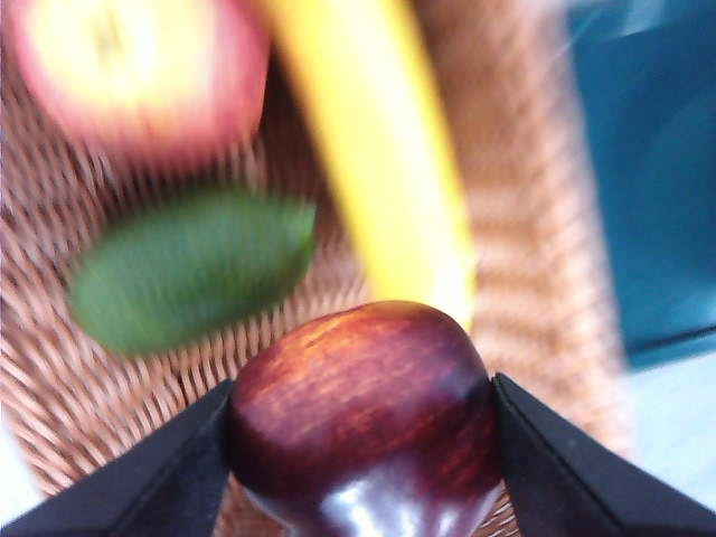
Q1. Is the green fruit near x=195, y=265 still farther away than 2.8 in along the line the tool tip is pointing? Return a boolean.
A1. false

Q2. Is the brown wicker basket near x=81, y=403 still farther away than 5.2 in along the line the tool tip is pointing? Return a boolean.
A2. false

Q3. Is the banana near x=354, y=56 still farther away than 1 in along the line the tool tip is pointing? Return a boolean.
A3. true

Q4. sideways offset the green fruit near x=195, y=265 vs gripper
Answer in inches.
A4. 2.2 to the left

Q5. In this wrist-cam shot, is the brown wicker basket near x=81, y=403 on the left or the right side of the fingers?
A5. left

